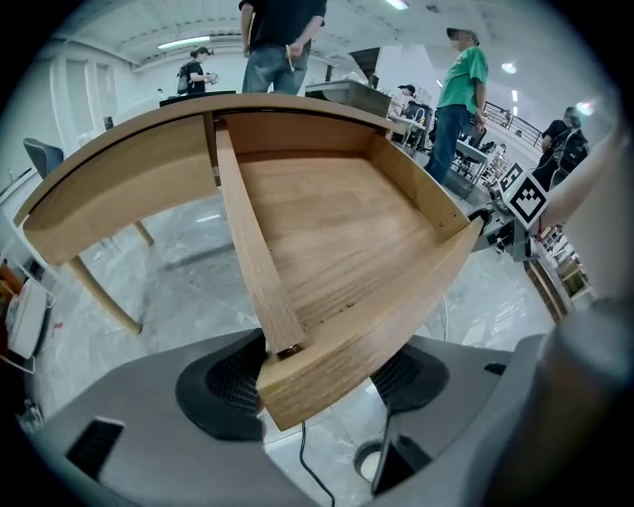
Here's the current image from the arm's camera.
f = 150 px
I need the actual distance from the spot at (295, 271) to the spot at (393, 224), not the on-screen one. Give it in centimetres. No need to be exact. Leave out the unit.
13
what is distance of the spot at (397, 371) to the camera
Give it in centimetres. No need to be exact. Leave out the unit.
6
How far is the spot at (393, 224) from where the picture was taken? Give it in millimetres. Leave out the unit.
172
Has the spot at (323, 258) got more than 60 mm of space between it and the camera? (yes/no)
Yes.
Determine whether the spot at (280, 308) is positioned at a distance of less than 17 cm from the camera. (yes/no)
Yes.
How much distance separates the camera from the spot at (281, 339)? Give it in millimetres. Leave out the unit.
68
